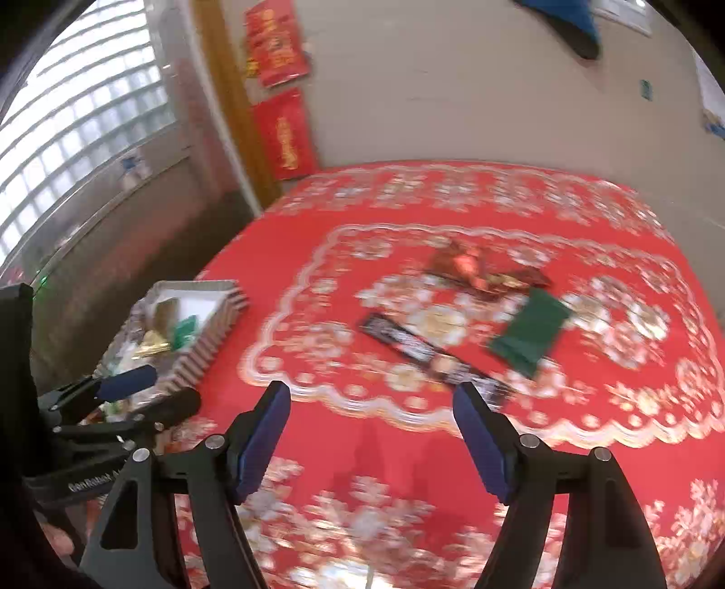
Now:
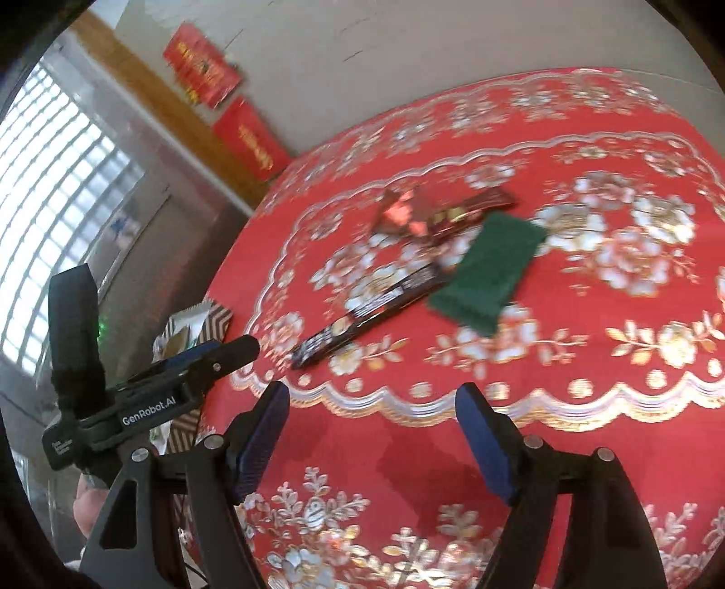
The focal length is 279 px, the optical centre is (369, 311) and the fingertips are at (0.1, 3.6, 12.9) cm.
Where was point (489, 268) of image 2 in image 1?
[535, 330]
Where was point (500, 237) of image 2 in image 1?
[543, 309]
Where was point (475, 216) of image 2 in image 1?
[524, 287]
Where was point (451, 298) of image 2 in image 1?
[507, 346]
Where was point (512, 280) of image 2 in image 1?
[548, 342]
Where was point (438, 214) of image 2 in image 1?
[491, 276]
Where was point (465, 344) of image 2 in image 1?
[515, 382]
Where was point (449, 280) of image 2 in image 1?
[503, 331]
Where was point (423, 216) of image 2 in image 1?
[483, 274]
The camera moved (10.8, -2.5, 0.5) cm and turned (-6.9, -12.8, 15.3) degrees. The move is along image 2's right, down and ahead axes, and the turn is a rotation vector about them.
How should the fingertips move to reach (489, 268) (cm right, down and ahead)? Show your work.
Match in image 1: (535, 330)
Lens distortion: too large to triangulate
Estimated depth ≈ 17.3 cm
Right of the camera ≈ 8.0 cm
Down from the camera ≈ -2.9 cm
Offset = (right, down, depth) - fingertips = (8.0, -2.9, 17.3) - (0.1, 3.6, 12.9) = (7.9, -6.5, 4.4) cm
Is that point where the fingertips would close? no
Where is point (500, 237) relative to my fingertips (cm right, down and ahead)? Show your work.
Match in image 1: (543, 309)
Lens distortion: too large to triangulate
Estimated depth ≈ 18.0 cm
Right of the camera ≈ 9.4 cm
Down from the camera ≈ -5.3 cm
Offset = (right, down, depth) - fingertips = (9.4, -5.3, 18.0) - (0.1, 3.6, 12.9) = (9.3, -8.9, 5.1) cm
Is that point where the fingertips would close? no
